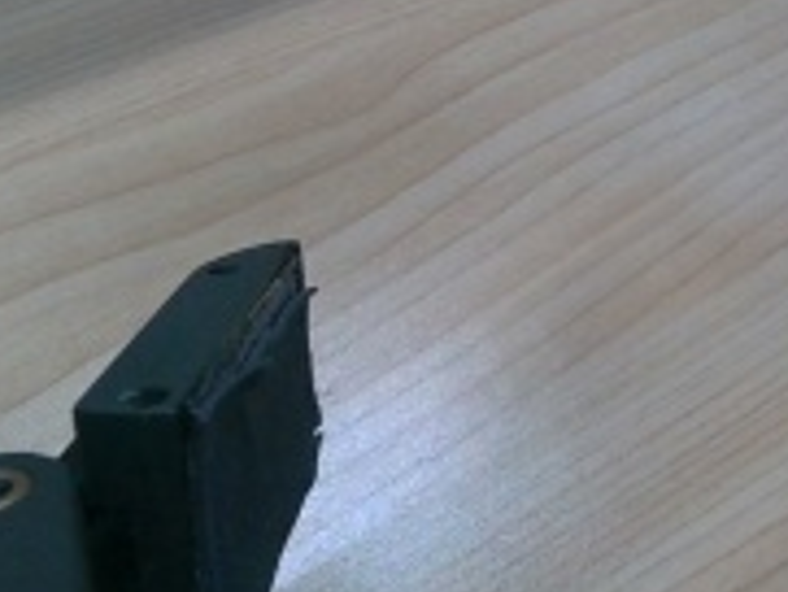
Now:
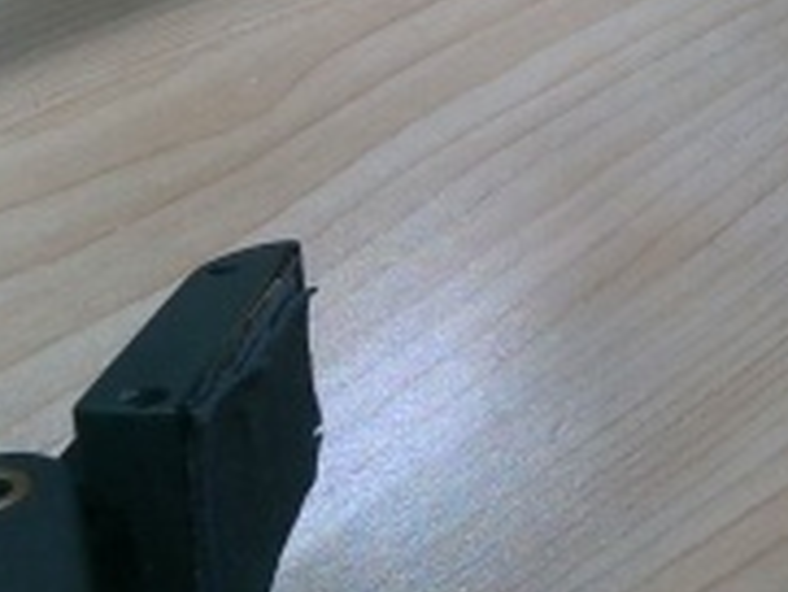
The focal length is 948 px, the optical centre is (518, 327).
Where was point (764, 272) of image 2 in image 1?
out of view
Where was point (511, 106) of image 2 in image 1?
[600, 112]
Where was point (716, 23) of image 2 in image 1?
out of view
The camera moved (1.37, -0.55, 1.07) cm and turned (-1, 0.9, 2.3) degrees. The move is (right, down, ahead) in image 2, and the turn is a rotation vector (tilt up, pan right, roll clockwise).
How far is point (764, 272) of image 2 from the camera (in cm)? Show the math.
In image 1: out of view, so can't triangulate
Depth by eye ≈ 17.9 cm
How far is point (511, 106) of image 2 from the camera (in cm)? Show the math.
In image 1: (600, 112)
Lens distortion: small
Corrected for the turn = (600, 112) rotated by (1, -0.9, -2.3) degrees = (576, 92)
Parallax in x = 576 − 511 = 65 px
Pixels from centre = 576 − 518 = 58 px
Depth = (focal length × move right − pixels from centre × move ahead) / parallax = (948 × 1.37 − 58 × 1.07) / 65 = (1298.76 − 62.06) / 65 = 1236.7 / 65 = 19.0 cm
